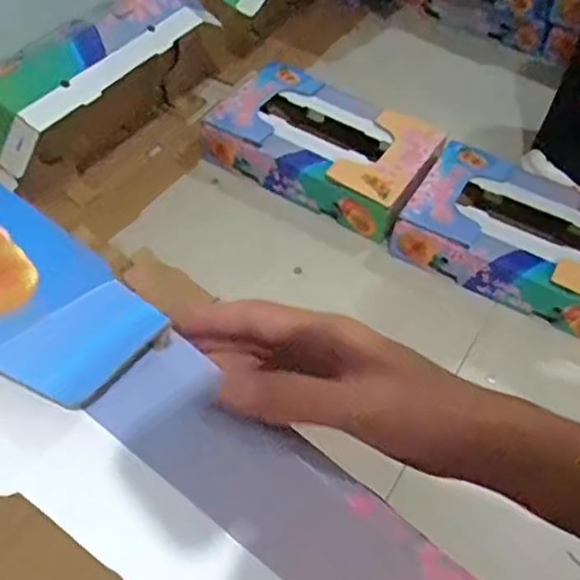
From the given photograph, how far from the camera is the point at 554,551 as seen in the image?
0.348m

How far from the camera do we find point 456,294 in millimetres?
1141

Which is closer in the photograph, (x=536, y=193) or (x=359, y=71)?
(x=536, y=193)

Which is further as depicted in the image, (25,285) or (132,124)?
(132,124)

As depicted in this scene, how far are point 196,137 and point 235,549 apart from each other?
1.215 metres

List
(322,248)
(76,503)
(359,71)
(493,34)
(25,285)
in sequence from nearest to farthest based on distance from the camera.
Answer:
(76,503), (25,285), (322,248), (359,71), (493,34)

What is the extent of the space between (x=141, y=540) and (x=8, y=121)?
2.961ft

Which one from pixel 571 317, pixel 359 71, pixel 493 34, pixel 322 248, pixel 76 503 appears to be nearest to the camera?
pixel 76 503

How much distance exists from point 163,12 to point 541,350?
2.819ft

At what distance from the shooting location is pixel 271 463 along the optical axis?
0.918 feet

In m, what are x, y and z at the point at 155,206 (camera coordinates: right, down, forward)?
(-0.232, -0.144, 1.158)

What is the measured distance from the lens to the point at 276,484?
10.85 inches

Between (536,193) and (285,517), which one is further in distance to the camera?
(536,193)

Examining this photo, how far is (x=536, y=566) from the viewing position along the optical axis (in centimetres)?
35.4

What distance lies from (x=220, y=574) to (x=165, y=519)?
0.030 m

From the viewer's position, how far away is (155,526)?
254mm

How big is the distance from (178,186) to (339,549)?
978 millimetres

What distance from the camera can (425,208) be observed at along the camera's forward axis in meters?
1.112

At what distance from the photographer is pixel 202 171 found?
1.248 meters

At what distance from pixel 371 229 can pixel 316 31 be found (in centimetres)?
61.2

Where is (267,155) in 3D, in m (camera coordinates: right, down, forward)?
(-0.040, -0.248, 1.221)

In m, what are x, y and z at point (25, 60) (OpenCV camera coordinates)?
(-0.392, -0.340, 1.009)

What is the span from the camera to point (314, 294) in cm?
112.6
